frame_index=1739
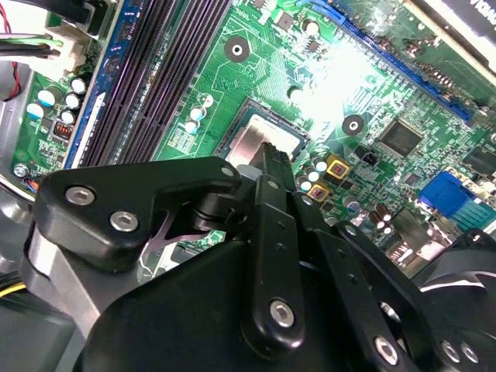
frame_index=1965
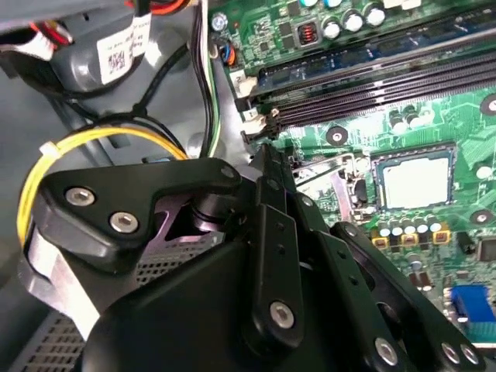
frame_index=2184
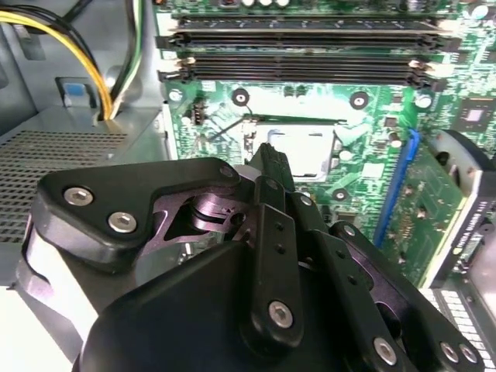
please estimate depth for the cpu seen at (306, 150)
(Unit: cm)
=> 21cm.
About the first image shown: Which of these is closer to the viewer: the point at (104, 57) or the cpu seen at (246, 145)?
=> The point at (104, 57).
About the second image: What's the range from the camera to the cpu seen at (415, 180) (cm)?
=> 17cm.
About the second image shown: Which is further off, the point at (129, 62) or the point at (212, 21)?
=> The point at (212, 21).
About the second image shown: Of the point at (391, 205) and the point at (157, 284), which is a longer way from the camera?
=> The point at (391, 205).
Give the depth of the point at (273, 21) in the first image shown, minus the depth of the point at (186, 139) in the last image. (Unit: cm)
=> -8cm.
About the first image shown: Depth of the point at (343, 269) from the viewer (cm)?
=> 9cm.
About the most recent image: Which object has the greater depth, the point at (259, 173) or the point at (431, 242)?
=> The point at (431, 242).
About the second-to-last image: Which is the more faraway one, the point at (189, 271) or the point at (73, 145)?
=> The point at (73, 145).
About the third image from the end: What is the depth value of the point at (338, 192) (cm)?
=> 19cm.
